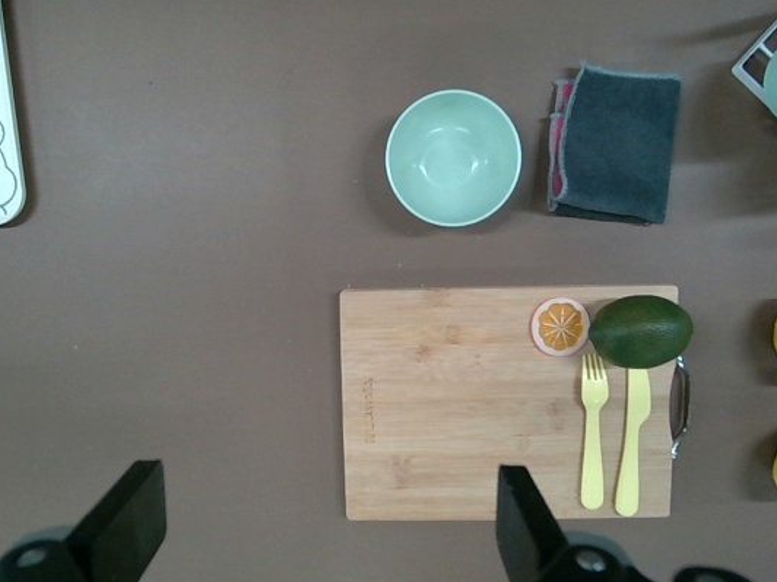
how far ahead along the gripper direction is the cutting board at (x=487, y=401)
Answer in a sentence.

In the gripper's forward direction, the gap from the tips to the cutting board at (x=487, y=401) measures 38.5 centimeters.

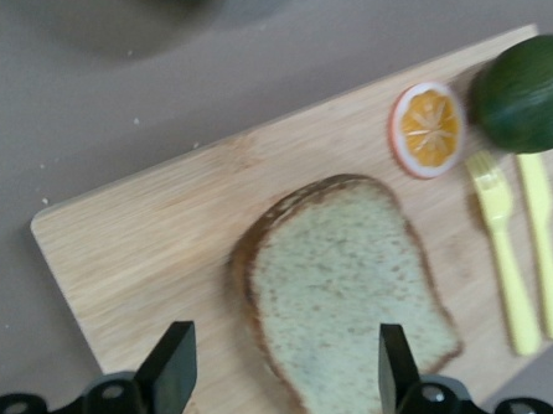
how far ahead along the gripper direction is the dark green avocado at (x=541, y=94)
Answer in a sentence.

In the gripper's forward direction, the gap from the tips to the dark green avocado at (x=541, y=94) measures 11.1 centimeters.

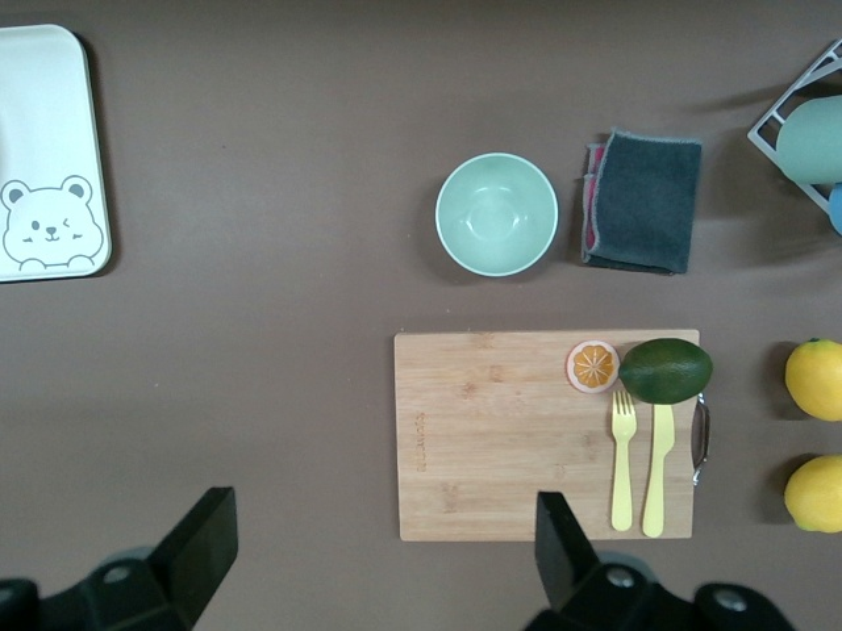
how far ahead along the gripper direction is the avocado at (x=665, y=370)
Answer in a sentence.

In the gripper's forward direction, the gap from the tips to the avocado at (x=665, y=370) measures 32.4 centimeters.

